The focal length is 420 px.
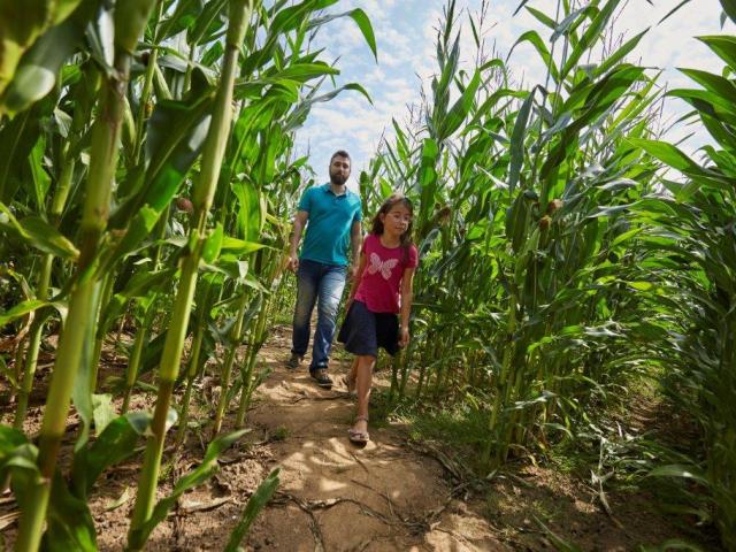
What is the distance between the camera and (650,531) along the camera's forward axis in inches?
70.7

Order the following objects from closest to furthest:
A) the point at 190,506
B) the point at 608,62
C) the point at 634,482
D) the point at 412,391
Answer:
the point at 190,506
the point at 608,62
the point at 634,482
the point at 412,391

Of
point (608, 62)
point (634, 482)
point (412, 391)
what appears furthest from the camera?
point (412, 391)

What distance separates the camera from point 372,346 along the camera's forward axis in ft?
7.80

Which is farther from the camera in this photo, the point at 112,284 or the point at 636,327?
the point at 636,327

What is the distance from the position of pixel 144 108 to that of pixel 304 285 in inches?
91.3

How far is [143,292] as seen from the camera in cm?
89

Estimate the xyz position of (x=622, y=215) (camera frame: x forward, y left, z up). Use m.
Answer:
(2.09, -1.26, 0.30)

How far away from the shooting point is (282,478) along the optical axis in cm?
171

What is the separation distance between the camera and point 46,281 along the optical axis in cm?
112

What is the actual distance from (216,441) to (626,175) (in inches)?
90.3

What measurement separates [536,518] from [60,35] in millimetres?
2007

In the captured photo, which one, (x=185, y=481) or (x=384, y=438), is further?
(x=384, y=438)

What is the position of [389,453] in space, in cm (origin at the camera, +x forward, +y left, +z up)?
(208, -10, -88)

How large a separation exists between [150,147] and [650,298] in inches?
78.8

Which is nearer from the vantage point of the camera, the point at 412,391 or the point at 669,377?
the point at 669,377

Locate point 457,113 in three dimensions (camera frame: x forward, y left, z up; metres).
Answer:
(2.33, -0.49, 0.90)

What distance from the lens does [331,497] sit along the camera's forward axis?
1646 mm

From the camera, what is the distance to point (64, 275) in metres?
1.47

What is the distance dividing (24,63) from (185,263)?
29 centimetres

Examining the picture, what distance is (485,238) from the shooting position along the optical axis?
220 cm

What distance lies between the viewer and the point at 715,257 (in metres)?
1.65

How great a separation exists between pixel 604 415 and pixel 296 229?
2.53 meters
